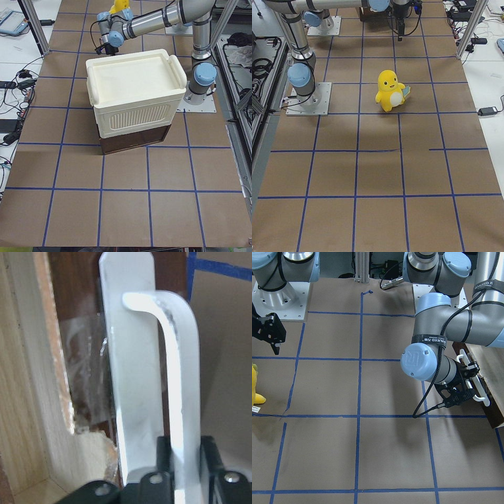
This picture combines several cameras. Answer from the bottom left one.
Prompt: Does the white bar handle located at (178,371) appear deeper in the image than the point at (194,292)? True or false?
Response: false

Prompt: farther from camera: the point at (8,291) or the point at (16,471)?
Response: the point at (16,471)

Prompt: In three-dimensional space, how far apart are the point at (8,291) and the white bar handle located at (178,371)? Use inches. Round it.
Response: 11 inches

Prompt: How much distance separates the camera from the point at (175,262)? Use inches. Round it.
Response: 6 inches

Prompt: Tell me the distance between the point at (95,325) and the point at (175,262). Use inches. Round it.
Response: 2 inches

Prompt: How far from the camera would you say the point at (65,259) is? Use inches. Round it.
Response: 5 inches

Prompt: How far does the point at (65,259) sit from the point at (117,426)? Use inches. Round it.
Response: 3 inches

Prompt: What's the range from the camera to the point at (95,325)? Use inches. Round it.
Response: 5 inches

